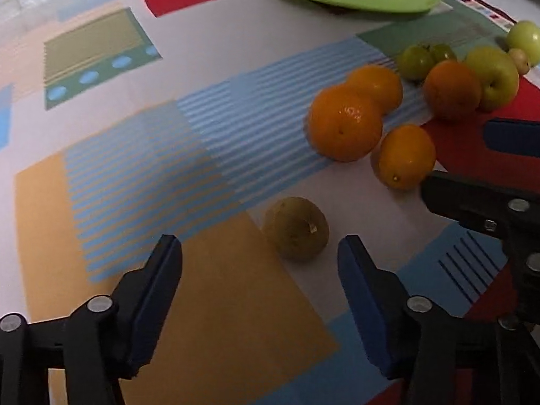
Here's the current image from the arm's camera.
**Which way should a virtual pan shift the view, left or right, so that the green apple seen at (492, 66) drifts toward the centre?**
Right.

**If a grasp were aimed at the exact centre of this view, on which side of the gripper would the green apple be, right or left?**
Right.

**Measuring in pixels up from the bottom edge of the photo, is the small brownish-green fruit seen at (295, 227) at a greater height than the green apple?**
No.

**If objects in the photo were listed from top to bottom, which of the small brownish-green fruit seen at (295, 227) or the green apple would come earlier?**
The green apple.

